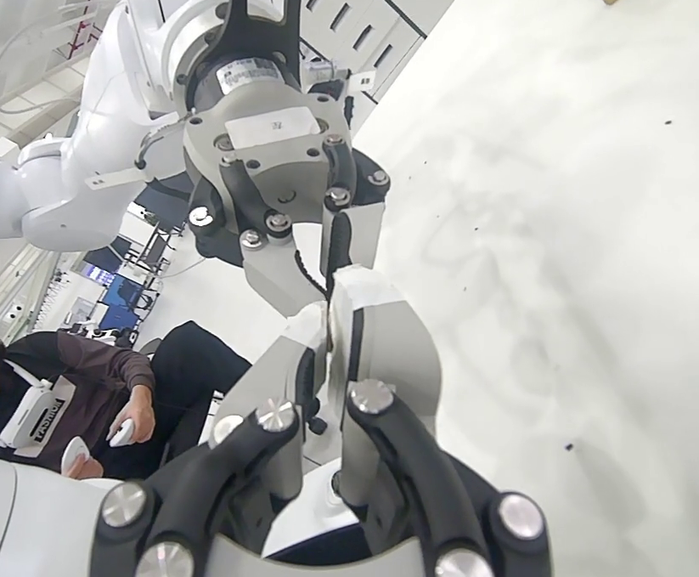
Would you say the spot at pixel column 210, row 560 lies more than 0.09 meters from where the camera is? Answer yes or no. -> no
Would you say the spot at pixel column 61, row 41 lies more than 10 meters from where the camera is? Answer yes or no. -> no
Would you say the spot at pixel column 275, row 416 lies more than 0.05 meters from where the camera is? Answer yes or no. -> yes
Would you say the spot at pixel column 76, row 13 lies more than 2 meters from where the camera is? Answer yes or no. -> yes
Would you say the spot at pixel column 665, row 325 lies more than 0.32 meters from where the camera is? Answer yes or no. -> no
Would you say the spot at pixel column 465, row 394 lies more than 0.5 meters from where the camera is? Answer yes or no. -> no
